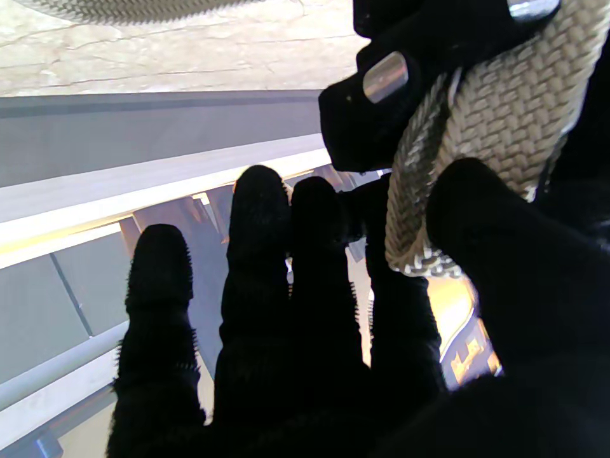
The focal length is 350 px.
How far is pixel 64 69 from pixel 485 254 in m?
0.383

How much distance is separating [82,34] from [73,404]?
305 millimetres

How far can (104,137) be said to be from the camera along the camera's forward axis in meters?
0.385

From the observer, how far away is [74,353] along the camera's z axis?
312mm

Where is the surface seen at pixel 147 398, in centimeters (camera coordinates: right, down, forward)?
(-4.3, 4.6, 9.4)

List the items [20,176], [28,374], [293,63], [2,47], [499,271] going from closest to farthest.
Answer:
[499,271] → [2,47] → [28,374] → [20,176] → [293,63]

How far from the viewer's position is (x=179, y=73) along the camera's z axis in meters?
0.405

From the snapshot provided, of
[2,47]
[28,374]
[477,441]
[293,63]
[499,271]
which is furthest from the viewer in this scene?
[293,63]

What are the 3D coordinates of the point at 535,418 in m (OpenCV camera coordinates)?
(0.029, 0.024, 0.042)

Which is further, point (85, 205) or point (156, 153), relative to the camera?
point (156, 153)

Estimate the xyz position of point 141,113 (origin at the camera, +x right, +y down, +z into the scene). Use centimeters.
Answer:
(-19.7, -13.9, 42.2)

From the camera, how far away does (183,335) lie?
111 mm

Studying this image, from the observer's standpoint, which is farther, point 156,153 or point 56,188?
point 156,153

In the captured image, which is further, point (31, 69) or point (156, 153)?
point (156, 153)

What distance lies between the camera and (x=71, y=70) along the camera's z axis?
1.051 feet

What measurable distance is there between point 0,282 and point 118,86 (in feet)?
0.750

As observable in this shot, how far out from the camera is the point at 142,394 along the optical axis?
0.316ft

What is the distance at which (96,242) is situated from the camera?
350 mm

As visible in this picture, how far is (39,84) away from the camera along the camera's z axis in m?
0.325

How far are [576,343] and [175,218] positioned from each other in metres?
0.413

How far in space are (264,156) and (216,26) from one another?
0.230m

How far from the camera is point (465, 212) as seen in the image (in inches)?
2.82
